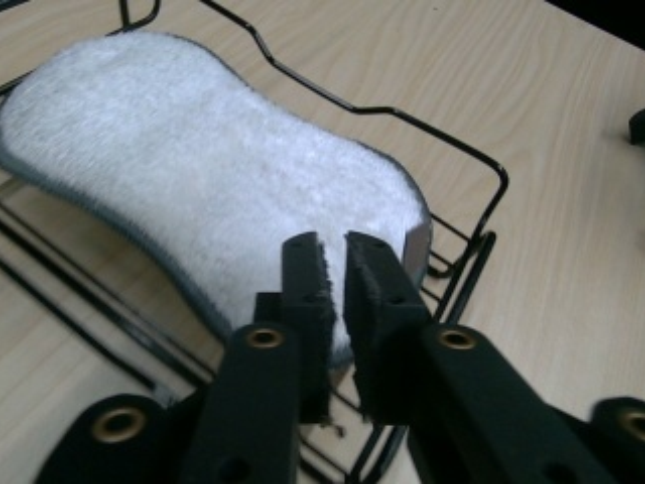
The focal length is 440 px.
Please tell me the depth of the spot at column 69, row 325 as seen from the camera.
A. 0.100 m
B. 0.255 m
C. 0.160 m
C. 0.160 m
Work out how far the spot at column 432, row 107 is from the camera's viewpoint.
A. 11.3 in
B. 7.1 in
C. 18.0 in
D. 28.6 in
A. 11.3 in
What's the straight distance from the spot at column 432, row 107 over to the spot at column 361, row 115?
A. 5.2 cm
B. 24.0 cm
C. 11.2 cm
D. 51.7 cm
A. 5.2 cm
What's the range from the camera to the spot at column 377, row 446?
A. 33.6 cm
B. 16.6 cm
B. 16.6 cm
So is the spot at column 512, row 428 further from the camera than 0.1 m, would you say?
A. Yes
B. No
B. No
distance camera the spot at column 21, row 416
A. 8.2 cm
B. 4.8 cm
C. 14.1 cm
C. 14.1 cm
